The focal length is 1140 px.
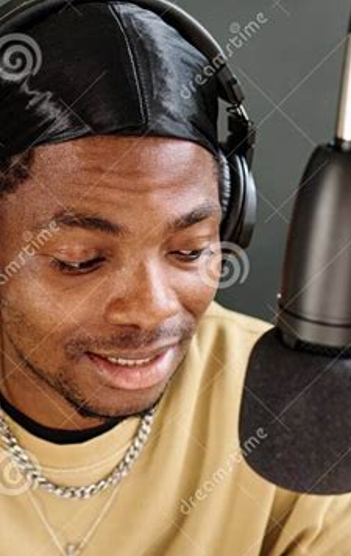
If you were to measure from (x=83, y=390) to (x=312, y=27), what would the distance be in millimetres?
1495

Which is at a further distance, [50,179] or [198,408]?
[198,408]

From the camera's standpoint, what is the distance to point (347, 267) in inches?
23.7

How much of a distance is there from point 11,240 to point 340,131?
1.59 ft

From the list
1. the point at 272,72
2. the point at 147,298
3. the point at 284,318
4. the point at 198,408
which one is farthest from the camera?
the point at 272,72

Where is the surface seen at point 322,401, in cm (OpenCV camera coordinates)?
(8, 7, 62)

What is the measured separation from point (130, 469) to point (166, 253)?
0.27 metres

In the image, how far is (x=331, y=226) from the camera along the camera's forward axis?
598 mm

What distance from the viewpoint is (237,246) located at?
1.07 m

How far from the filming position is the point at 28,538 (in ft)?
3.68

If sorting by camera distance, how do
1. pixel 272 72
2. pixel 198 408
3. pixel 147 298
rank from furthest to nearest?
pixel 272 72 → pixel 198 408 → pixel 147 298

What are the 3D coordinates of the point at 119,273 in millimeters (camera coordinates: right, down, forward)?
(-48, -4, 985)

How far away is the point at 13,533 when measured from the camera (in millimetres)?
1116

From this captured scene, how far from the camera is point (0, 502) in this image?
112cm

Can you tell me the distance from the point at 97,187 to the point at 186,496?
0.37m

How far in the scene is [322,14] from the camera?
93.5 inches

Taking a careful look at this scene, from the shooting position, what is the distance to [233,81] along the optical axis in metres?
1.00

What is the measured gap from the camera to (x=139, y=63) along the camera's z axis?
1.01 meters

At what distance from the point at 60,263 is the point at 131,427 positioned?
0.24 metres

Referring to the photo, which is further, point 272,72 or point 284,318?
point 272,72

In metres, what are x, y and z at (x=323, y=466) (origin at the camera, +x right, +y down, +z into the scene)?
(0.08, 0.11, 0.64)

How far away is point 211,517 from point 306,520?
99 mm

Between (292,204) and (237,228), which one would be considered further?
(237,228)
